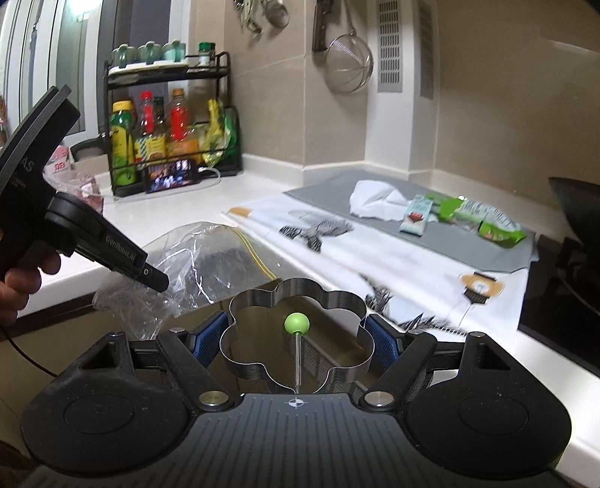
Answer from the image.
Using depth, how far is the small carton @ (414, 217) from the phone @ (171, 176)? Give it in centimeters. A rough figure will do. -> Estimated: 63 cm.
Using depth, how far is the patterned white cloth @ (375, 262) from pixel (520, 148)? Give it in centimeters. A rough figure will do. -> Estimated: 57 cm.
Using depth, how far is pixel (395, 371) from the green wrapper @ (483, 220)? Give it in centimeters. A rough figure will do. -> Estimated: 47 cm.
